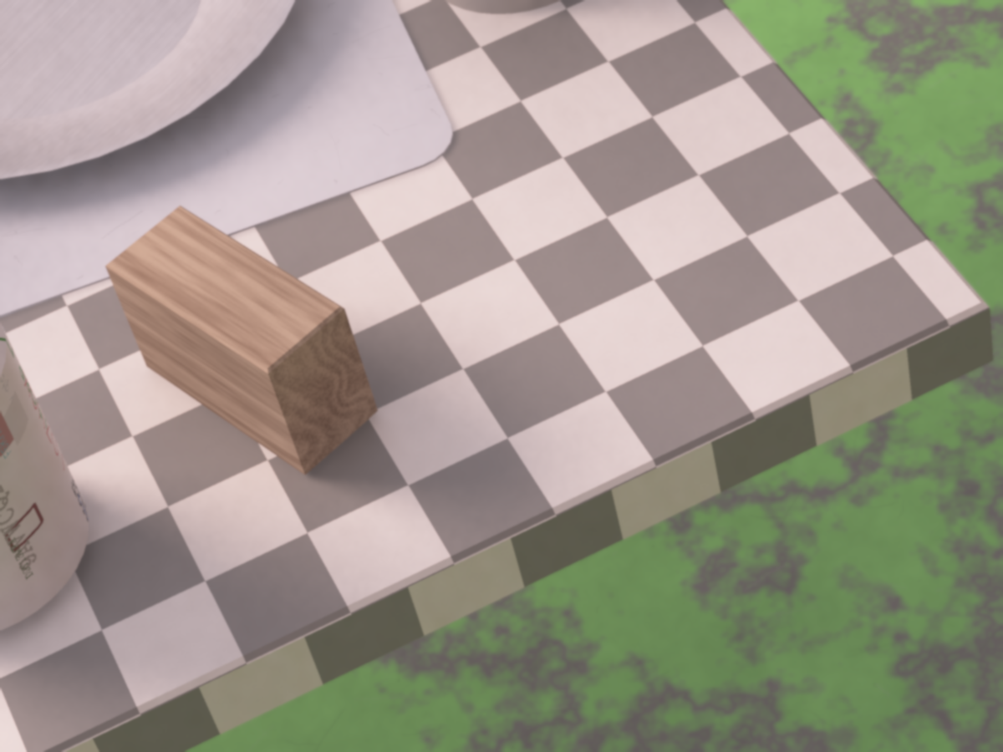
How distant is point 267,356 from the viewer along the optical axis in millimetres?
817

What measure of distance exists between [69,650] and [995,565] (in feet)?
2.881

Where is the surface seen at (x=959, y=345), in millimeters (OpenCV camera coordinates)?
(144, -10, 855)

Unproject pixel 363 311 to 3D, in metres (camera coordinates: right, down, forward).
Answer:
(-0.046, -0.021, 0.894)

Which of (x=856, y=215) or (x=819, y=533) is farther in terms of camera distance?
(x=819, y=533)

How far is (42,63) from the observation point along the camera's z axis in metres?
1.000

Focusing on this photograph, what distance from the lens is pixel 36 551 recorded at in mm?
813

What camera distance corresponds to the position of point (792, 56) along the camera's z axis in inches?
75.30

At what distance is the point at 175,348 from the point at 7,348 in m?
0.084

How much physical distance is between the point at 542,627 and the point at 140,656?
0.820 m

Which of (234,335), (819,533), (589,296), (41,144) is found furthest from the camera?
(819,533)

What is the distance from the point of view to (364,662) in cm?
83.1

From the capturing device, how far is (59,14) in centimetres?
101.8

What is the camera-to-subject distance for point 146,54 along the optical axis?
3.258 ft

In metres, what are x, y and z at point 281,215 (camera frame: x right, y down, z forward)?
(-0.075, -0.055, 0.930)

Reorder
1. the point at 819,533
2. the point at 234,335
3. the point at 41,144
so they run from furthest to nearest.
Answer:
the point at 819,533, the point at 41,144, the point at 234,335

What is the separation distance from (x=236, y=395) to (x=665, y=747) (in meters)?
0.752

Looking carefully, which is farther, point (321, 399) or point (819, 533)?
point (819, 533)

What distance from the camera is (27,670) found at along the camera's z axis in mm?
819

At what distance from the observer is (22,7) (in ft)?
3.363

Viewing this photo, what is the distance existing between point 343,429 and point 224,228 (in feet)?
0.368

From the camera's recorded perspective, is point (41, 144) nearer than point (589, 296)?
No
